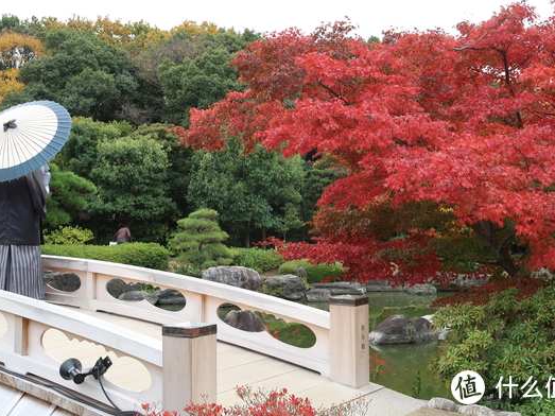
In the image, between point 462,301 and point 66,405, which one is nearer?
point 66,405

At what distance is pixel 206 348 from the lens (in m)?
3.04

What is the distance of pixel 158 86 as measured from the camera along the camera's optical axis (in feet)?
80.7

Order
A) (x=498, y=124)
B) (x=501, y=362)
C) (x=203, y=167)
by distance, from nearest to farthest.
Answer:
(x=501, y=362)
(x=498, y=124)
(x=203, y=167)

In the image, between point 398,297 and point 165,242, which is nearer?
point 398,297

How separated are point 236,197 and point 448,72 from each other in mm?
12695

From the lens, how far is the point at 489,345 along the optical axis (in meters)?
4.60

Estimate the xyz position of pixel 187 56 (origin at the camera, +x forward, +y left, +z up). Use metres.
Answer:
(23.61, 3.83, 6.41)

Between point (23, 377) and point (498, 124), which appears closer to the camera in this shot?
point (23, 377)

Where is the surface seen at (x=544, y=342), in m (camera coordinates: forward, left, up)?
(4.53, -2.16, -1.08)

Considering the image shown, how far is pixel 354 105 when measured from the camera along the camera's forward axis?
515 cm

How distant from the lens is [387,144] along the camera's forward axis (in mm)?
4762

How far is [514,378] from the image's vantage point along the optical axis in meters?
4.46

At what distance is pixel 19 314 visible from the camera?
12.3 feet

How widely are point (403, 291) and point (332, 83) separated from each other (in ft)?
37.1

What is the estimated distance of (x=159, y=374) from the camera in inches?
125

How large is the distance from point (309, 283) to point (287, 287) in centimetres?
167

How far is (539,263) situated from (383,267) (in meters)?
1.56

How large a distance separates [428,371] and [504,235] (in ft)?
8.52

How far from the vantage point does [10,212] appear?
199 inches

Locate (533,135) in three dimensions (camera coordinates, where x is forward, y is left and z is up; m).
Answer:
(4.56, -2.08, 0.59)

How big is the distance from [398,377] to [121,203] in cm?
1265

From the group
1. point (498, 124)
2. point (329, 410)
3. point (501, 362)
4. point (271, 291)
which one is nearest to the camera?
point (329, 410)
